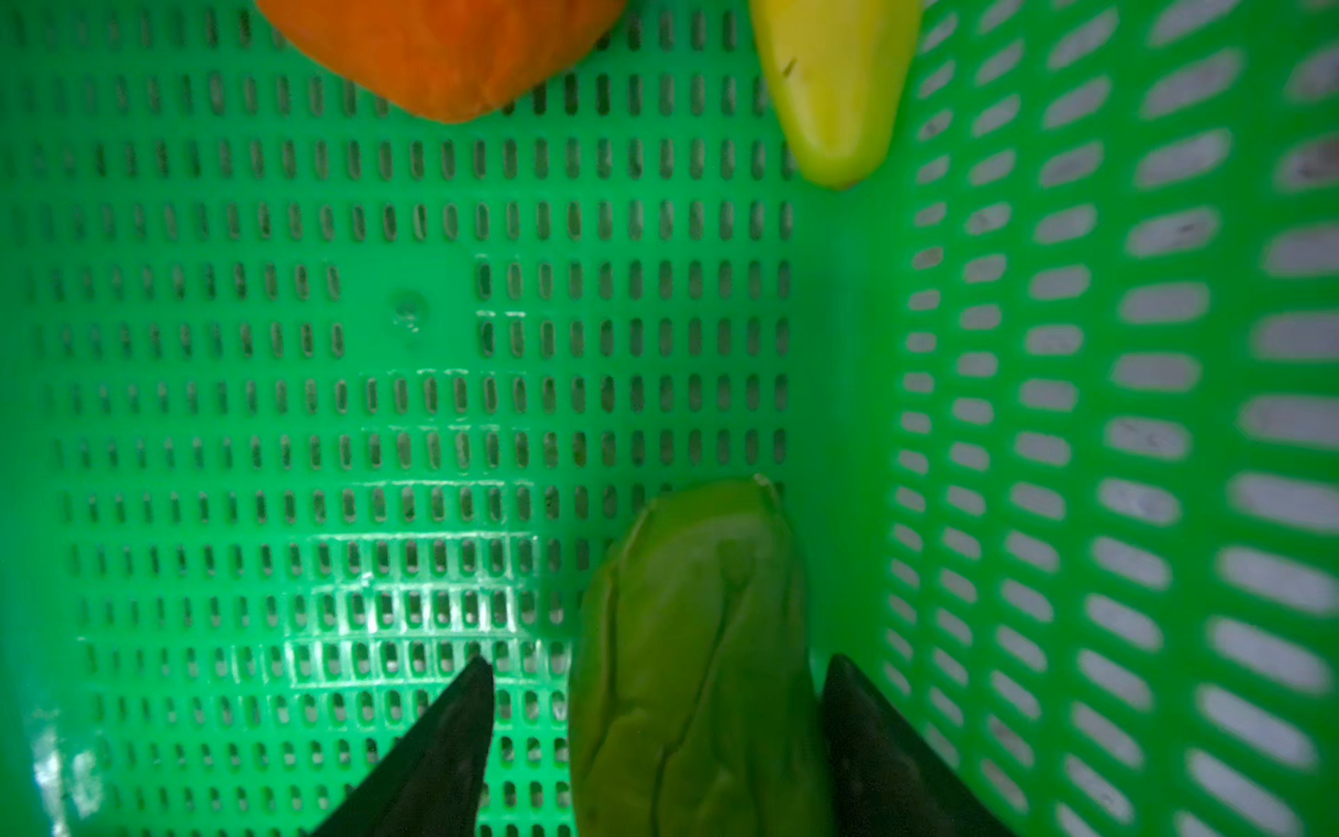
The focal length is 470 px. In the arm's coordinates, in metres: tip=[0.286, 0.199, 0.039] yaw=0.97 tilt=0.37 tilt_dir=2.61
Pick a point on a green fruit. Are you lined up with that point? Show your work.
Green fruit: at (699, 754)
Spot straight below the gripper: (654, 682)
Gap right in the picture ≈ 0.007 m
Gap up in the picture ≈ 0.001 m
Picture right, in the arm's axes = (cos(yaw), sin(yaw)) = (cos(0.97), sin(0.97)) = (0.565, 0.825)
Picture up, in the arm's axes = (-sin(yaw), cos(yaw)) = (-0.825, 0.565)
Move = gap right × picture right + gap up × picture up = 0.007 × (0.565, 0.825) + 0.001 × (-0.825, 0.565) = (0.003, 0.006) m
Goal = tip + move = (0.286, 0.199) + (0.003, 0.006) = (0.289, 0.205) m
Length of the move = √(0.003² + 0.006²) = 0.007 m
Lined up (within 0.02 m)? 0.007 < 0.02, so yes
